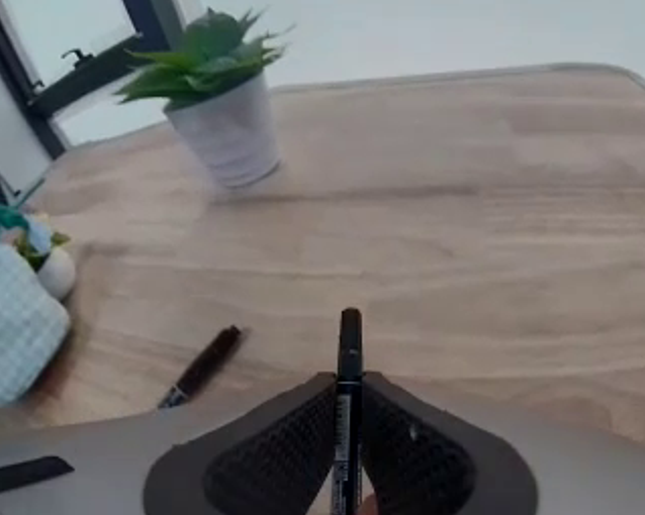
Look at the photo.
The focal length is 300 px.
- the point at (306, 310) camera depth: 192 mm.
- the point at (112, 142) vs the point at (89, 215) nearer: The point at (89, 215).
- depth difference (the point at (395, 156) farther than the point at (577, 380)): 157 mm.
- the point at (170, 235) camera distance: 288 mm.
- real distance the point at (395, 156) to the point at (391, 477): 255 mm.
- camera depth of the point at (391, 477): 88 mm.
